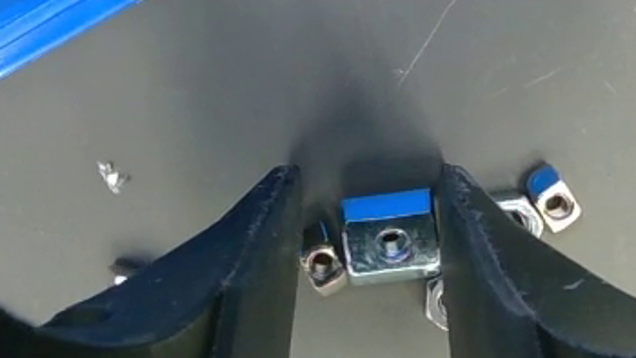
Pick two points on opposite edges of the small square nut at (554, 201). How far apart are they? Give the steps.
Physical size: about 1.5 cm
Opposite edges: (536, 169), (569, 226)
Apparent size = sqrt((569 - 536)^2 + (226 - 169)^2) = 66 px
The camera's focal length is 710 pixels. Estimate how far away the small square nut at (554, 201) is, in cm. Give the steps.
Distance from the camera = focal length * physical size / apparent size = 710 * 1.5 / 66 = 16.1 cm
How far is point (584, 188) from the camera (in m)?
0.154
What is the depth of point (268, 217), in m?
0.112
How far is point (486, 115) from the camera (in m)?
0.151
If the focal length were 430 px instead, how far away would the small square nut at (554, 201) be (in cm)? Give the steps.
Distance from the camera = focal length * physical size / apparent size = 430 * 1.5 / 66 = 9.8 cm
